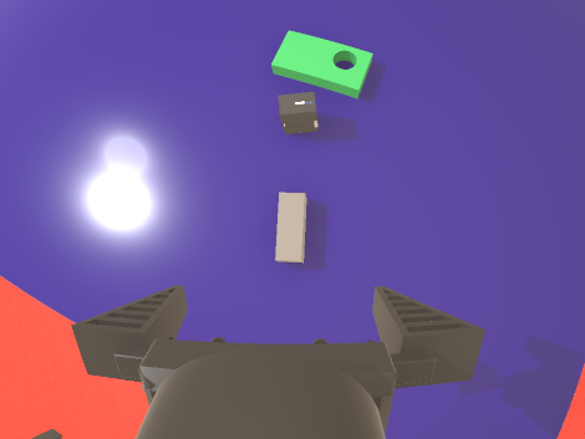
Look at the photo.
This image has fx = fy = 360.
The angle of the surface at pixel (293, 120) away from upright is 1 deg.
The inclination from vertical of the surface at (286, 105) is 90 deg.
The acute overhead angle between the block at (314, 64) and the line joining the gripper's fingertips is 21 deg.
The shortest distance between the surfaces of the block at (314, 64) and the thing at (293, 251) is 145 mm.
